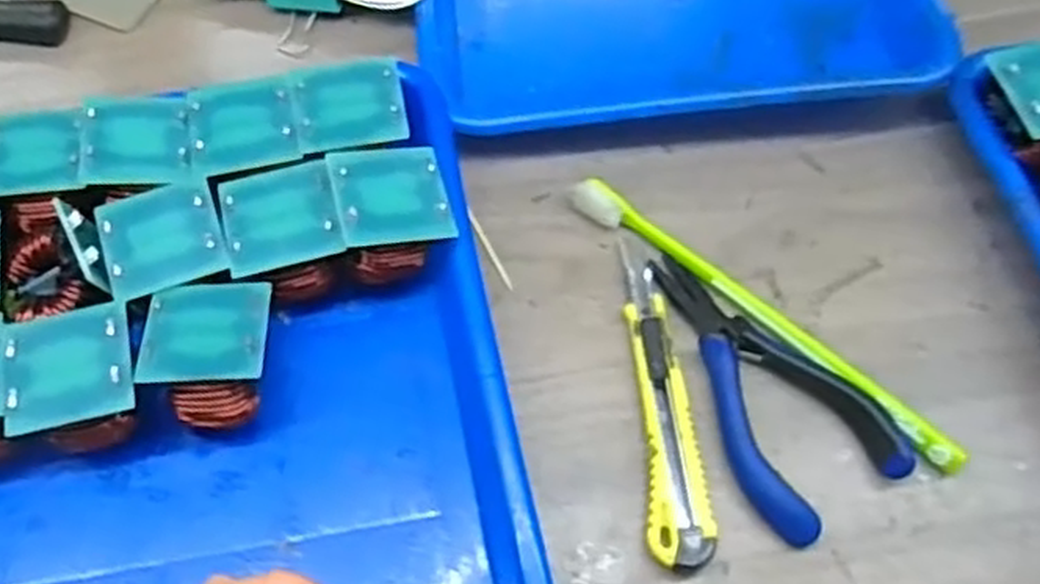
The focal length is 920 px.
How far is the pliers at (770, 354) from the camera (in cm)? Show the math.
Opposite edges: (651, 263), (913, 472)
True size across the view ≈ 13.6 cm
Size in pixels = √((913 - 651)² + (472 - 263)²) = 335 px
Distance = focal length × true size / size in pixels = 920 × 13.6 / 335 = 37.3 cm
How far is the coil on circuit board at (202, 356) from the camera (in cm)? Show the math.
Opposite edges: (204, 283), (204, 431)
True size across the view ≈ 5.9 cm
Size in pixels = 431 - 283 = 148 px
Distance = focal length × true size / size in pixels = 920 × 5.9 / 148 = 36.7 cm
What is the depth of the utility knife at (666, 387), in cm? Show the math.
Opposite edges: (641, 251), (672, 573)
True size across the view ≈ 13.2 cm
Size in pixels = √((672 - 641)² + (573 - 251)²) = 323 px
Distance = focal length × true size / size in pixels = 920 × 13.2 / 323 = 37.6 cm
